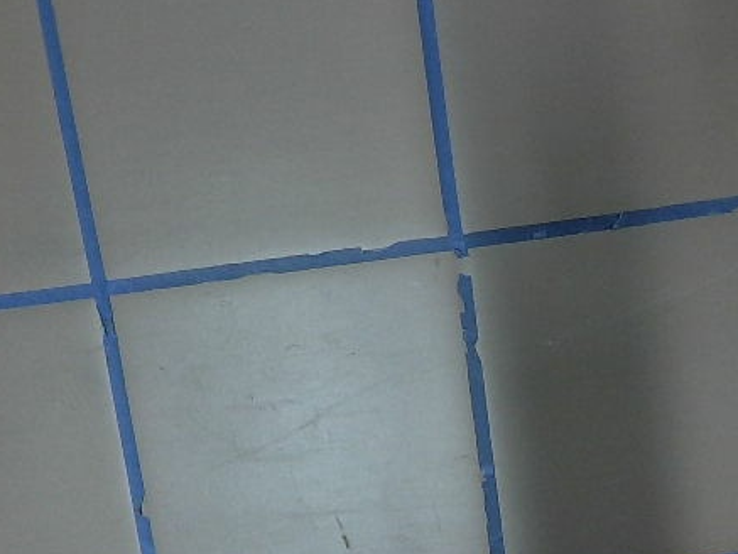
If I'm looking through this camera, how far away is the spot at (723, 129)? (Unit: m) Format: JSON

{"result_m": 0.487}

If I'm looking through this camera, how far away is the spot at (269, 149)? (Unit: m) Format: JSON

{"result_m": 0.516}

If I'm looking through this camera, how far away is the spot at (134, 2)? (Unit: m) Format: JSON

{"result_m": 0.516}

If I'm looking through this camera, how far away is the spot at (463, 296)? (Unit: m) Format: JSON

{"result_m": 0.514}

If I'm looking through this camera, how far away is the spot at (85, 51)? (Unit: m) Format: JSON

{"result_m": 0.522}

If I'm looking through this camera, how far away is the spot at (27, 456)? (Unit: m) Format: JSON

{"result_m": 0.553}

